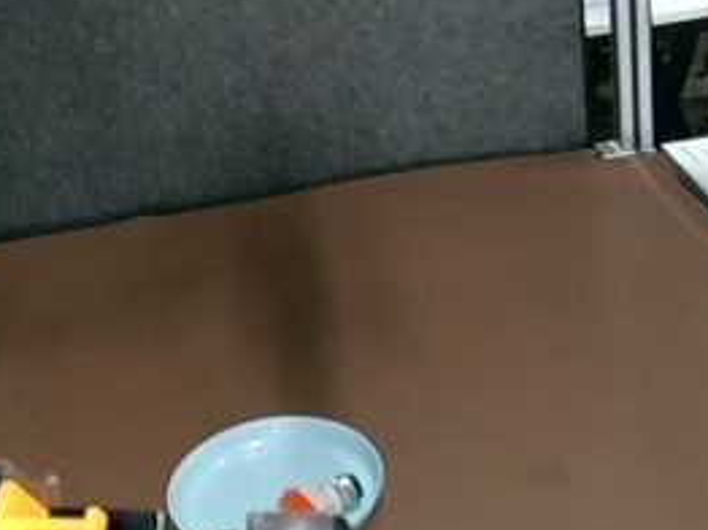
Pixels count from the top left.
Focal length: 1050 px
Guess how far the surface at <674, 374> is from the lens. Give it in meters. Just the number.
1.01

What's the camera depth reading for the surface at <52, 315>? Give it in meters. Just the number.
1.27

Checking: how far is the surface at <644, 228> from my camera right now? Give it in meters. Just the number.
1.27

